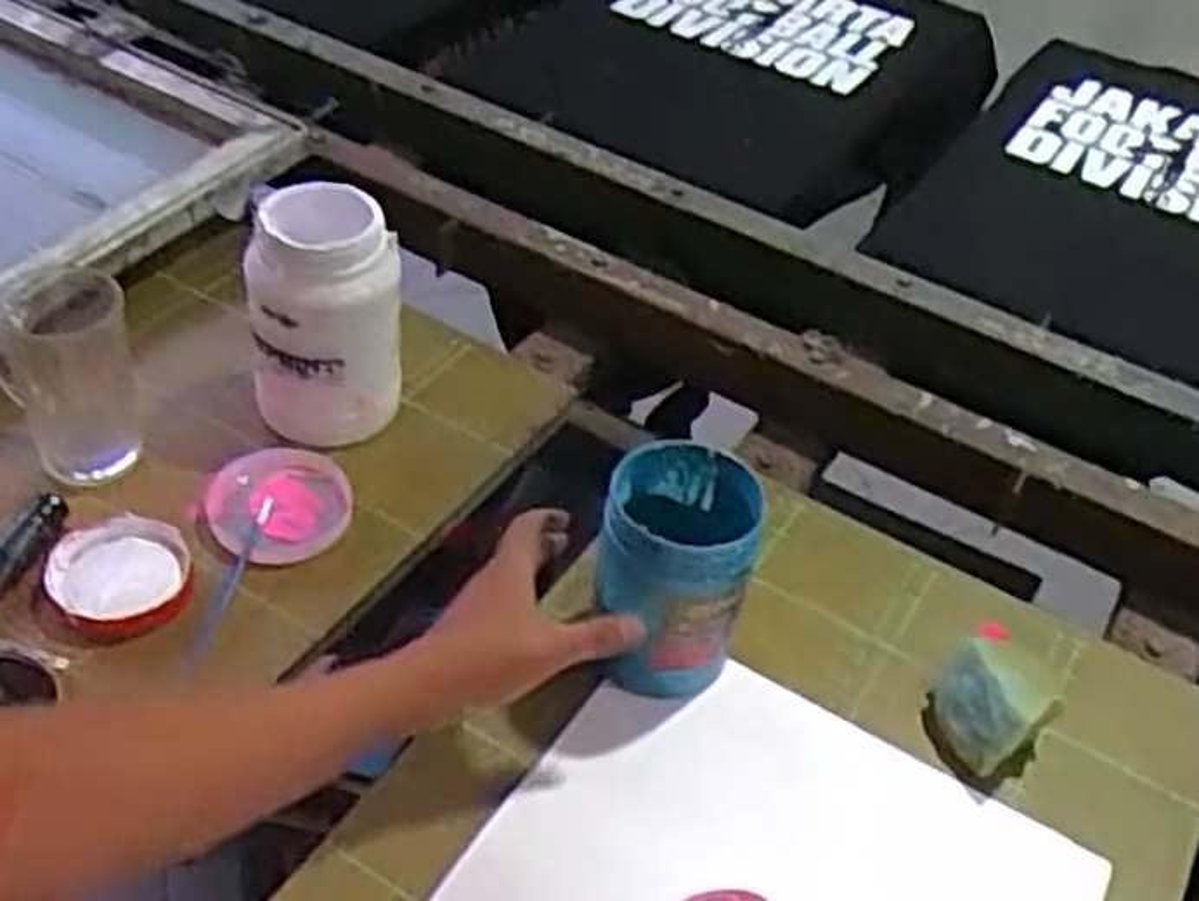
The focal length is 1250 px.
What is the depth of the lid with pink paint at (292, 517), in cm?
82.7
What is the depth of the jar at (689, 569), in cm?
72.9
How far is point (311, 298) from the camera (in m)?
0.810
